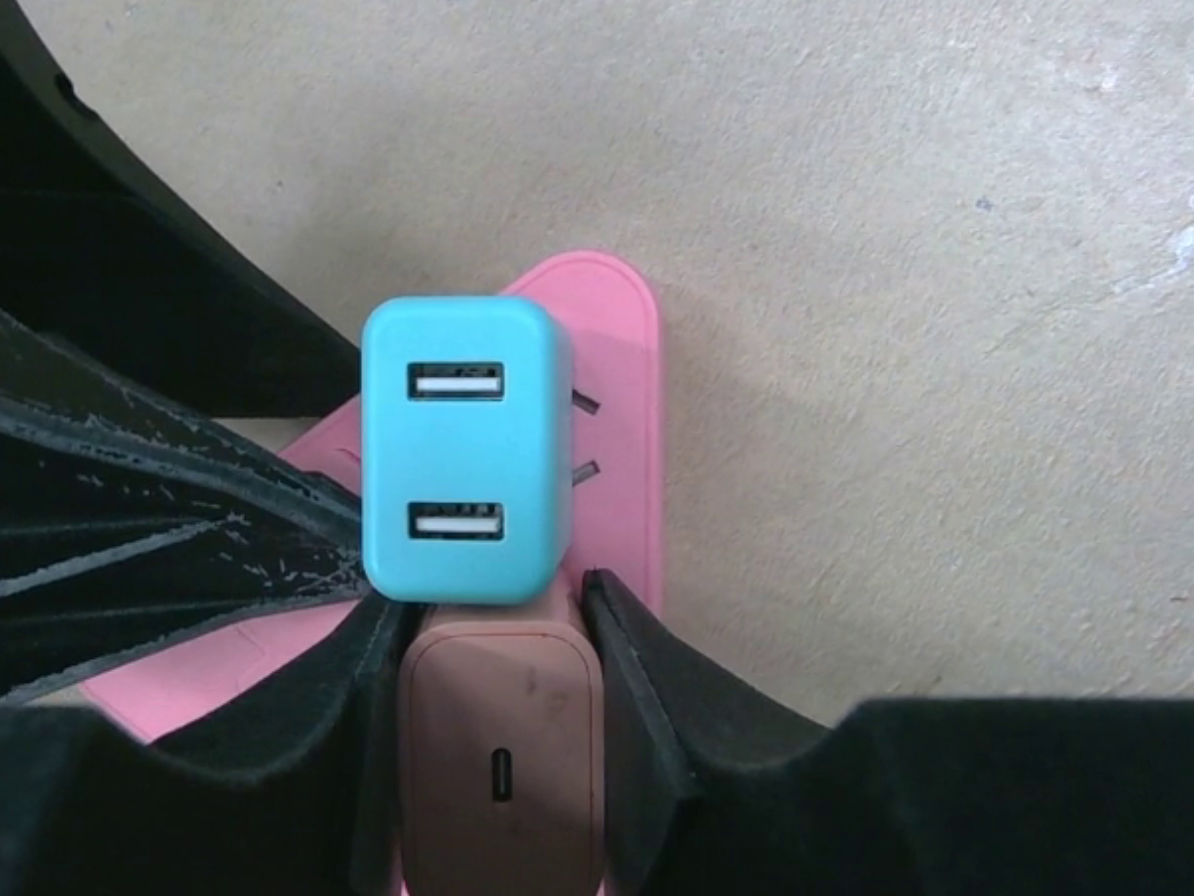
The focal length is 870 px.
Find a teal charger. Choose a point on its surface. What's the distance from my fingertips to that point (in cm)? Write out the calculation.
Where the fingertips would meet: at (504, 584), depth: about 14.8 cm
Teal charger: at (465, 394), depth: about 10.9 cm
Ahead = object depth - fingertip depth = 10.9 - 14.8 = -3.9 cm
Right of the fingertips: about -0.4 cm
Down from the fingertips: about -3.1 cm
Total distance = sqrt(ahead^2 + right^2 + down^2) = sqrt((-3.9)^2 + (-0.4)^2 + (-3.1)^2) = 5.0 cm
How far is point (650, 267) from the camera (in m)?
0.180
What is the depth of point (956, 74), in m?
0.160
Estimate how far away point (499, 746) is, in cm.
11.3
